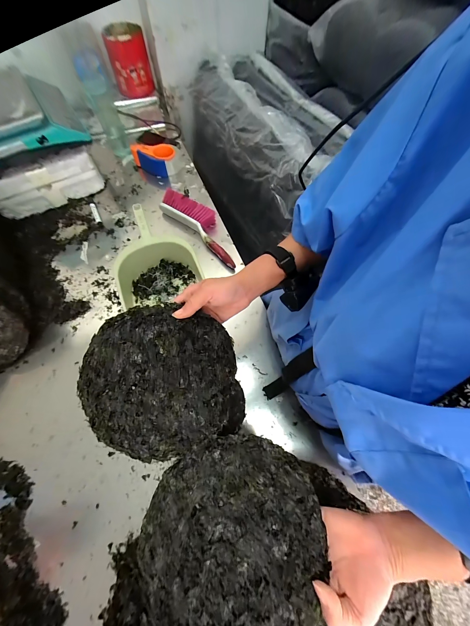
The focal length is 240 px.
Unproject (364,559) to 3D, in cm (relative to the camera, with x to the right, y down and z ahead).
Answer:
(13.2, 25.2, 24.0)

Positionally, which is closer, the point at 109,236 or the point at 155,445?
the point at 155,445

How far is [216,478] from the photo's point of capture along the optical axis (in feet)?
0.927

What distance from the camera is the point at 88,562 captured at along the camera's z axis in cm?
44.6

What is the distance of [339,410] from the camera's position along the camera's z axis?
0.260 m

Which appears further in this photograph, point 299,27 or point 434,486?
point 299,27

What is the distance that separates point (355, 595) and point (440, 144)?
39.7 centimetres

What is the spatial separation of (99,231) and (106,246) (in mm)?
65

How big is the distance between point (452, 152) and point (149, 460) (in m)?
0.404

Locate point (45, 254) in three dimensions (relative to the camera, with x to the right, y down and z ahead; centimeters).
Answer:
(-58.0, -18.0, 72.2)

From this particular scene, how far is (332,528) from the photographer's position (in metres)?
0.265

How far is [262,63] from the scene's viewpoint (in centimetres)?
84.3

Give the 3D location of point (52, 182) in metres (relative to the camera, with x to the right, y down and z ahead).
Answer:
(-0.563, -0.403, 0.725)

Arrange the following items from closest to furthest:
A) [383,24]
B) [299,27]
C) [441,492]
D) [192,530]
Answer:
[441,492]
[192,530]
[383,24]
[299,27]

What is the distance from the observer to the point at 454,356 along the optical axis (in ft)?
0.537

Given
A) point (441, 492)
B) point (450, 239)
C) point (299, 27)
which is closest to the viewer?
point (450, 239)

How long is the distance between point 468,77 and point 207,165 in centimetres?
95.5

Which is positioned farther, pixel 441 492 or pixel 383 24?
pixel 383 24

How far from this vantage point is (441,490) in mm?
179

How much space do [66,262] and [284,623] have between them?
0.861m

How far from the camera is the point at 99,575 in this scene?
43.9 centimetres

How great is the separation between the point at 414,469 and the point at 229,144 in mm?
932

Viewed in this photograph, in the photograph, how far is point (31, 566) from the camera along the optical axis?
440mm
